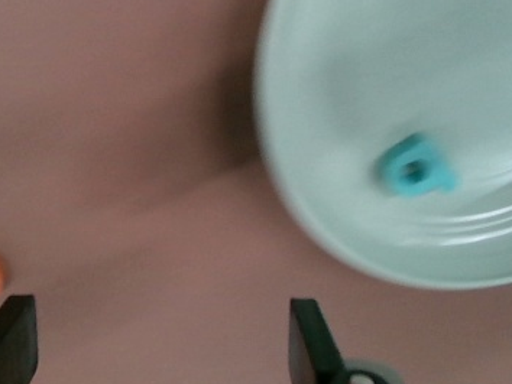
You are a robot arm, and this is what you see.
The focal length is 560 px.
### How should the TCP move, along its own three axes, to reach the green plate near (317, 132)? Use a full sentence.
Seen from the gripper's frame, the fingertips reach the green plate near (317, 132) by moving 5.7 cm to the right, 4.7 cm up and 6.5 cm forward.

